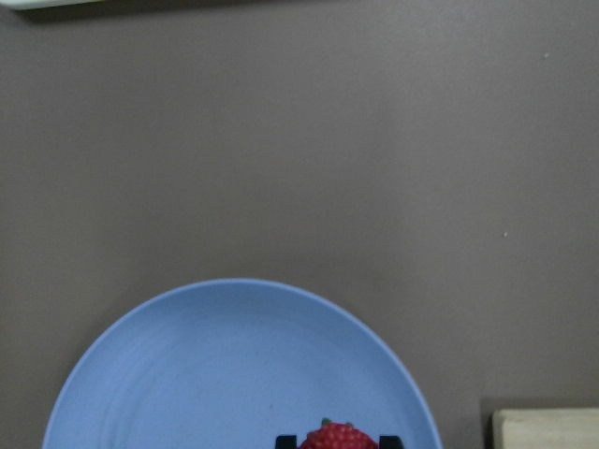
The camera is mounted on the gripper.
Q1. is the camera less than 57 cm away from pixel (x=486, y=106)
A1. Yep.

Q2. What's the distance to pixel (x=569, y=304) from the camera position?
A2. About 25.7 cm.

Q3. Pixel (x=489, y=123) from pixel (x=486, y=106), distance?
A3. About 1.1 cm.

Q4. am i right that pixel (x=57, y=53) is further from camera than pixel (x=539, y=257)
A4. Yep.

